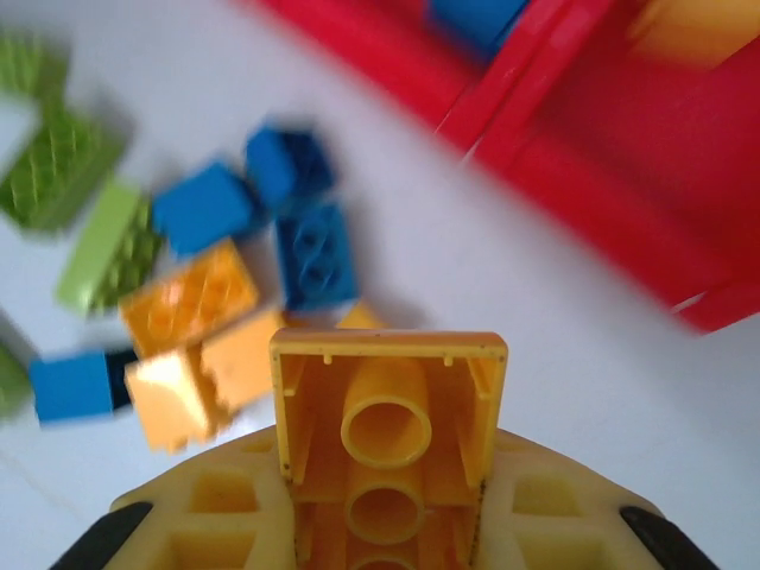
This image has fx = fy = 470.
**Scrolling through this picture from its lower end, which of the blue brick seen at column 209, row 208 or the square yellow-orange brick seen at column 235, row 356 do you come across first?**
The square yellow-orange brick

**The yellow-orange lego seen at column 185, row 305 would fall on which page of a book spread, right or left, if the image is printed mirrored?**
Right

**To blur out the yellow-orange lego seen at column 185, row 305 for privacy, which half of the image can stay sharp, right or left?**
Right

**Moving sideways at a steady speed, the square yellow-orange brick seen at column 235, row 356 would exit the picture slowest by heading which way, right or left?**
Right

